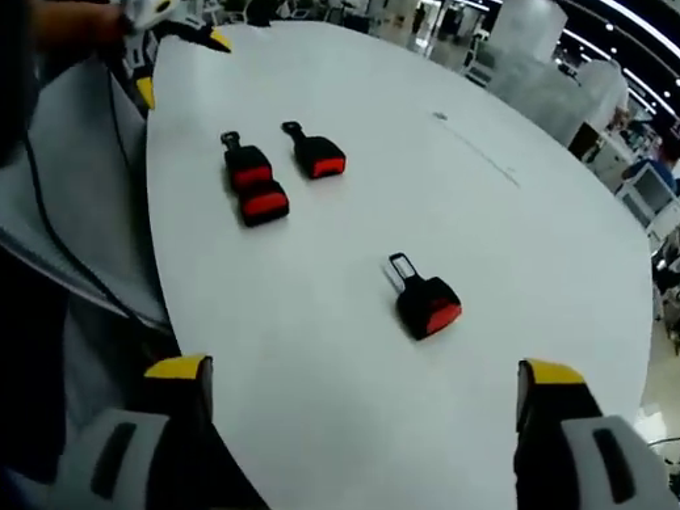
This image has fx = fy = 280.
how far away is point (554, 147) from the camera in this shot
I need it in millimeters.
706 mm
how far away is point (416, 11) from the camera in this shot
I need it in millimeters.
3471 mm
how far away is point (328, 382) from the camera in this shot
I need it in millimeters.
210 mm
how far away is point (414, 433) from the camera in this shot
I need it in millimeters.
191 mm
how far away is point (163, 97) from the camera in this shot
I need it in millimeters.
471 mm
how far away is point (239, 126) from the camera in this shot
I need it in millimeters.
414 mm
